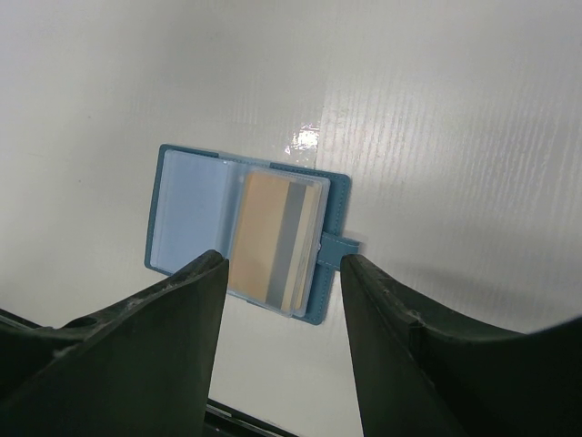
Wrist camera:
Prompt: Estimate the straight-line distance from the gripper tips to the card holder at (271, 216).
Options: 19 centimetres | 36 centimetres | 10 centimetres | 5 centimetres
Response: 10 centimetres

